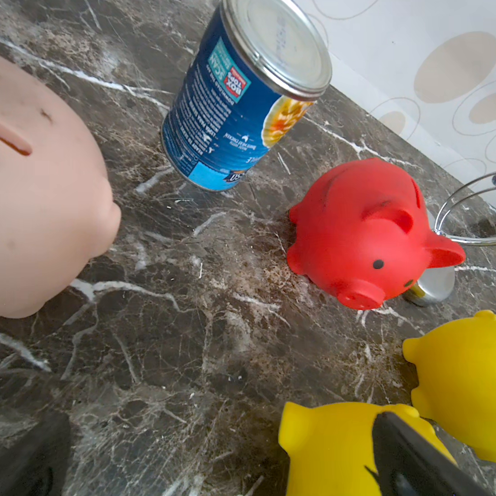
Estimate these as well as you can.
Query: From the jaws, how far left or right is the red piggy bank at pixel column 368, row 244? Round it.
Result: 11 cm right.
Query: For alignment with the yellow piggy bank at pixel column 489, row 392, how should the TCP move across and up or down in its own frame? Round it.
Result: 23 cm right and 12 cm down.
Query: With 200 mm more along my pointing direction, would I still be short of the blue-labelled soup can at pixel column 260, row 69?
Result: No.
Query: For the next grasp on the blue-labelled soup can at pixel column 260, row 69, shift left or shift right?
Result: Right.
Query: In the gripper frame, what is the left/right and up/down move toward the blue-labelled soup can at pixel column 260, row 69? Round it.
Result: 2 cm right and 10 cm up.
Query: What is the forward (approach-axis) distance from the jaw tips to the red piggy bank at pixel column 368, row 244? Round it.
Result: Roughly 13 cm.
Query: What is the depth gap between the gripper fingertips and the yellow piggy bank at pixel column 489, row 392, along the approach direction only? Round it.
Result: Roughly 11 cm.
